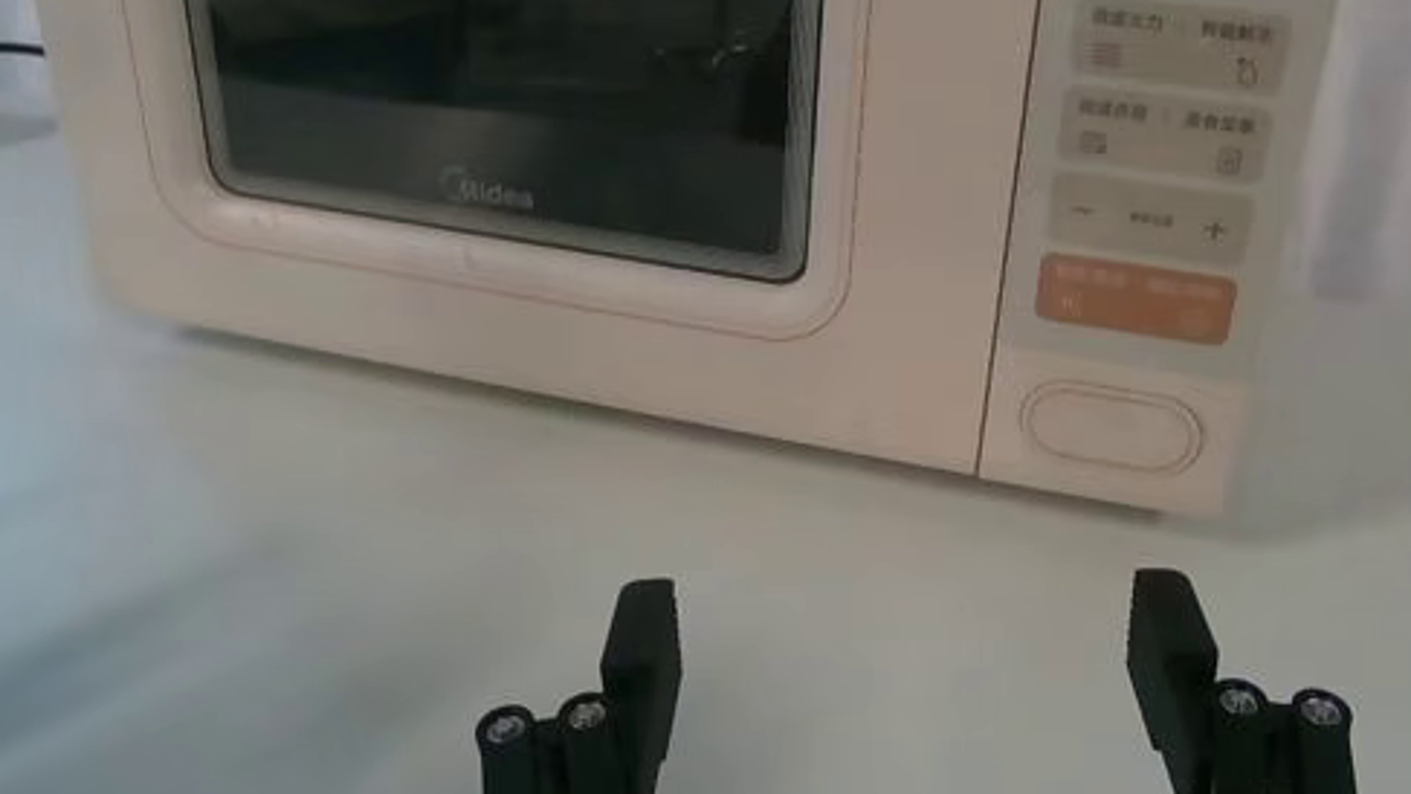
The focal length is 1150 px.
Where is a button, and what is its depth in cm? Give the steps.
Position in the image: (1114, 427)
Endpoints: (1020, 415), (1201, 442)
Size in the image = sqrt((1201 - 1020)**2 + (442 - 415)**2) = 183 px
True size ~ 5.8 cm
Distance = focal length * true size / size in the image = 1150 * 5.8 / 183 = 36.4 cm
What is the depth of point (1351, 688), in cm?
33.0
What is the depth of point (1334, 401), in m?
0.475
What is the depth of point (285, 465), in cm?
38.6
